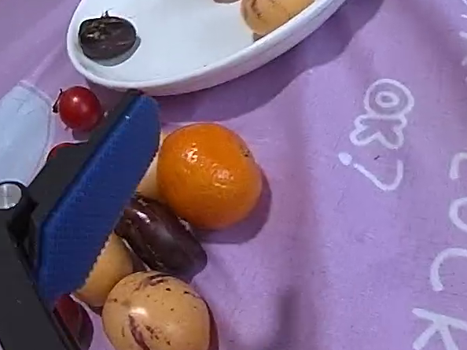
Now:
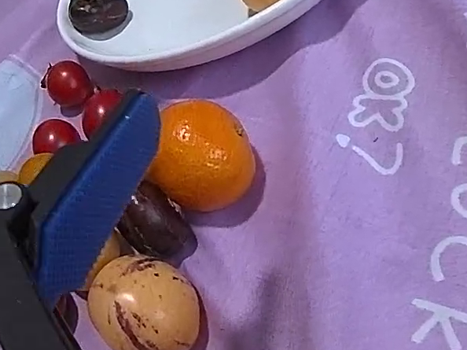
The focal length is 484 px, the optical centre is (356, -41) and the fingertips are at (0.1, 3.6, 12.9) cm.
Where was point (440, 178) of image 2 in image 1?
[439, 192]
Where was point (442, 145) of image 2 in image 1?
[440, 161]
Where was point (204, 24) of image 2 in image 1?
[210, 49]
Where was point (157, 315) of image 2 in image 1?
[169, 327]
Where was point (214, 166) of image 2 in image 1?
[221, 185]
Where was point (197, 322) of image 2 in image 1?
[207, 333]
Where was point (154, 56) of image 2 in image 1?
[162, 81]
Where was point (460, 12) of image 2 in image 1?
[456, 31]
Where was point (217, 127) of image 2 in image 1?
[224, 148]
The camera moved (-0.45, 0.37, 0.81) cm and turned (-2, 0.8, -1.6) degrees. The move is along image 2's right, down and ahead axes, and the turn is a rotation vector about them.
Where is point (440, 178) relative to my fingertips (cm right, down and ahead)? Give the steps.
In image 1: (439, 192)
Lens distortion: large, but it has little effect on this depth
With the camera's turn undone = (439, 192) rotated by (2, -0.8, 1.6) degrees = (425, 173)
Parallax in x = 425 - 440 = -15 px
Pixels from centre = 425 - 356 = 69 px
Depth = (focal length · move right - pixels from centre · move ahead) / parallax = (484 · (-0.45) - 69 · 0.81) / (-15) = (-217.8 - 55.89) / (-15) = -273.69 / (-15) = 18.2 cm
Right of the camera ≈ 3.5 cm
Down from the camera ≈ 9.0 cm
Offset = (right, down, depth) - fingertips = (3.5, 9.0, 18.2) - (0.1, 3.6, 12.9) = (3.4, 5.4, 5.3) cm
Between the fingers? no
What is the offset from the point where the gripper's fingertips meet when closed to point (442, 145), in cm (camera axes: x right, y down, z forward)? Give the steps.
In image 1: (440, 161)
Lens distortion: large, but it has little effect on this depth
With the camera's turn undone = (440, 161) rotated by (2, -0.8, 1.6) degrees = (427, 143)
Parallax in x = 427 - 442 = -15 px
Pixels from centre = 427 - 356 = 71 px
Depth = (focal length · move right - pixels from centre · move ahead) / parallax = (484 · (-0.45) - 71 · 0.81) / (-15) = (-217.8 - 57.51) / (-15) = -275.31 / (-15) = 18.4 cm
Right of the camera ≈ 3.5 cm
Down from the camera ≈ 7.5 cm
Offset = (right, down, depth) - fingertips = (3.5, 7.5, 18.4) - (0.1, 3.6, 12.9) = (3.4, 3.9, 5.5) cm
Between the fingers? no
